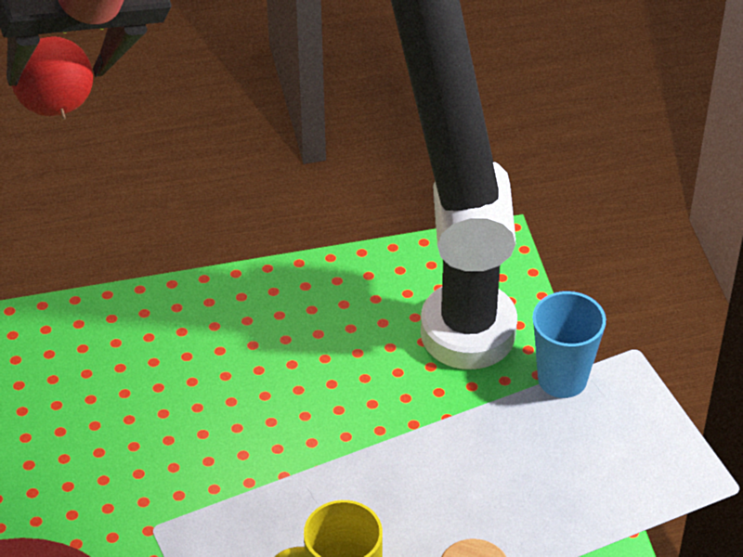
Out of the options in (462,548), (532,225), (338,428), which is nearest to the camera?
(462,548)

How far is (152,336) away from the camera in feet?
6.689

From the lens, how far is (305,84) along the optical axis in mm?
3278

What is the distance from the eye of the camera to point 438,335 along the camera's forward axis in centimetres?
199.1

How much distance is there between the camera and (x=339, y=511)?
1.776 metres

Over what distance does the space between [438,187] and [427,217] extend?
147.3 centimetres

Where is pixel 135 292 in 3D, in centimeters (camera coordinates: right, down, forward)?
(-25.8, 1.6, 208.1)

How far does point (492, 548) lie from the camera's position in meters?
1.719

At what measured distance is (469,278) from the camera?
1.928 meters

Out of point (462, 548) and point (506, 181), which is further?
point (506, 181)

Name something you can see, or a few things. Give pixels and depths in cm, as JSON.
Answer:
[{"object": "cup", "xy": [567, 342], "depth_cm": 199.0}]

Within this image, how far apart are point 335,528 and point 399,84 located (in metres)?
1.868

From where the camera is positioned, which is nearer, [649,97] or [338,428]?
[338,428]

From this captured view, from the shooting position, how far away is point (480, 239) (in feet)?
6.130

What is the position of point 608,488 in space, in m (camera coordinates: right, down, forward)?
(0.237, 0.210, 1.899)

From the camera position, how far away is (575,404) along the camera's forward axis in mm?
1972

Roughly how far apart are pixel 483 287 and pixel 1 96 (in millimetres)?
1830

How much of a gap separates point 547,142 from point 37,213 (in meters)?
0.922
